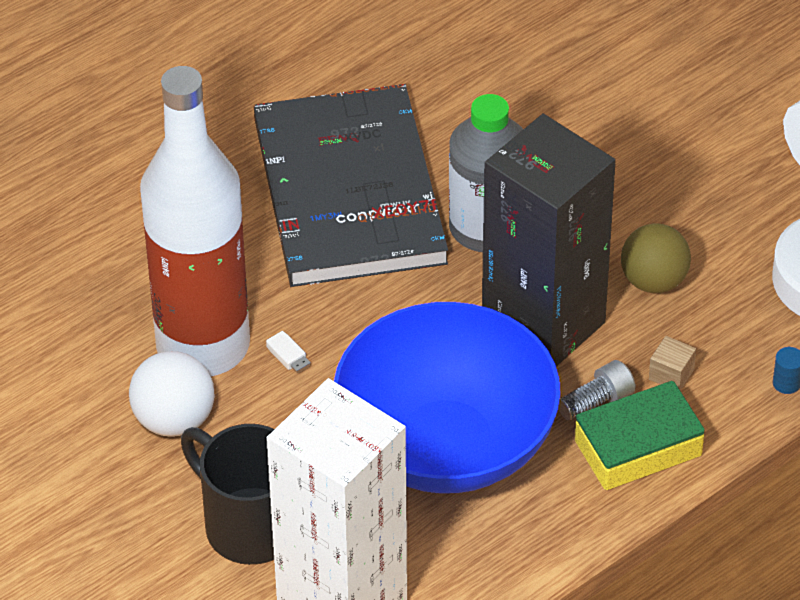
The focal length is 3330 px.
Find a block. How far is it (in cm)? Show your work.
Pixel: (672, 362)
Edge pixels: (664, 382), (681, 342)
Size in pixels = √((681 − 664)² + (382 − 342)²) = 43 px
Physical size ≈ 3.5 cm
Depth = focal length × physical size / size in pixels = 3330 × 3.5 / 43 = 271.0 cm
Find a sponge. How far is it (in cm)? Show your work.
Pixel: (639, 435)
Edge pixels: (584, 454), (694, 414)
Size in pixels = √((694 − 584)² + (454 − 414)²) = 117 px
Physical size ≈ 9.1 cm
Depth = focal length × physical size / size in pixels = 3330 × 9.1 / 117 = 259.0 cm
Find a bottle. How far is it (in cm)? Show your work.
Pixel: (194, 235)
Edge pixels: (144, 224), (241, 217)
Size in pixels = √((241 − 144)² + (224 − 217)²) = 97 px
Physical size ≈ 7.5 cm
Depth = focal length × physical size / size in pixels = 3330 × 7.5 / 97 = 257.5 cm
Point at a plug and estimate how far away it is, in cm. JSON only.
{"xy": [288, 352], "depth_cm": 266.0}
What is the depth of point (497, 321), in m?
2.62
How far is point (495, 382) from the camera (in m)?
2.63
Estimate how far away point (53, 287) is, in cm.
271.8
